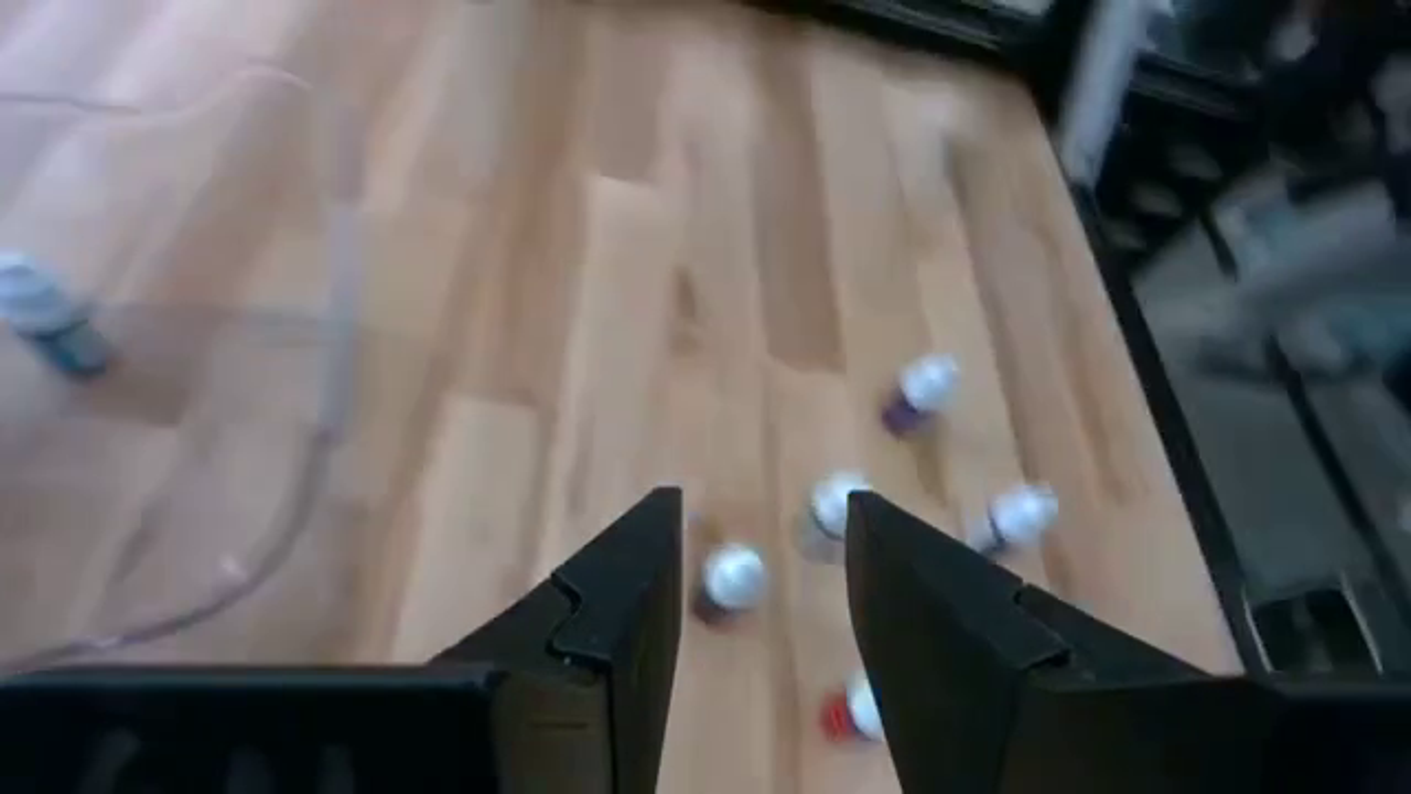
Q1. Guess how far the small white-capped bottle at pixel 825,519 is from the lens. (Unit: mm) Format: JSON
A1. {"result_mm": 273}

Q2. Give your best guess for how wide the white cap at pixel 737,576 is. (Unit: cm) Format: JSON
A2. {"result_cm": 2.1}

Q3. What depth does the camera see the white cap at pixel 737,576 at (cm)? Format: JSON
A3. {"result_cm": 24.1}

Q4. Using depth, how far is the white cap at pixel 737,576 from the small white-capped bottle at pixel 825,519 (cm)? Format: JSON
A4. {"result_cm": 5.0}

